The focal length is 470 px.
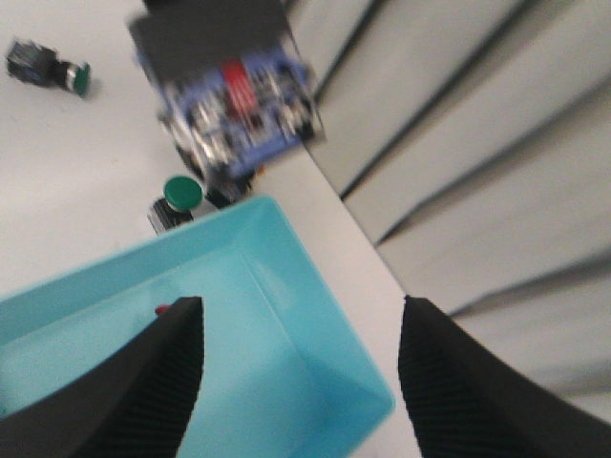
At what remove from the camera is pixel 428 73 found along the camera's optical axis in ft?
1.581

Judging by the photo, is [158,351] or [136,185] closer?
[158,351]

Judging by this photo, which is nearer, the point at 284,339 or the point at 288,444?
the point at 288,444

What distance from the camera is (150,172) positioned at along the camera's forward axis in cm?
54.3

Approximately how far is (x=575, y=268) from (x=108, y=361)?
1.641ft

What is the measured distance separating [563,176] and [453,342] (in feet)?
1.289

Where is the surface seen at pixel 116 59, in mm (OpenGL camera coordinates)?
(-231, 197, -590)

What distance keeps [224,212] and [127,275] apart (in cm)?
10.4

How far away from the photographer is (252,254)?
52.8 centimetres

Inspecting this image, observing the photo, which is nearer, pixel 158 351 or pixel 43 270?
pixel 158 351

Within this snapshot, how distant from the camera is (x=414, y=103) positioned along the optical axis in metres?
0.513

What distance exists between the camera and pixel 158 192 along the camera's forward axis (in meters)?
0.537

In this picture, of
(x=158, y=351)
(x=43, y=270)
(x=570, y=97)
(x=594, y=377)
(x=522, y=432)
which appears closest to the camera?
(x=522, y=432)

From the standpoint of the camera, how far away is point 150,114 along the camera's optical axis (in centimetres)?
57.8

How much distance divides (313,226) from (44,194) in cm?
31.5

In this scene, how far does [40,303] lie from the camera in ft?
1.198

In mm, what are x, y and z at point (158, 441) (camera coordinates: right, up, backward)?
(-25, -38, -81)

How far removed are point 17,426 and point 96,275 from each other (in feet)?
1.125

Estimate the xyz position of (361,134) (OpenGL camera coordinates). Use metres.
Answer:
(0.073, 0.104, -0.583)

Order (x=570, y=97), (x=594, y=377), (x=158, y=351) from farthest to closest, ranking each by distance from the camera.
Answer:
(x=594, y=377) → (x=570, y=97) → (x=158, y=351)

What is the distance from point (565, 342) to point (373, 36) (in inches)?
15.32

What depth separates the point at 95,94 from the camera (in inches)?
21.71

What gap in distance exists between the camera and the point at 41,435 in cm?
6.1
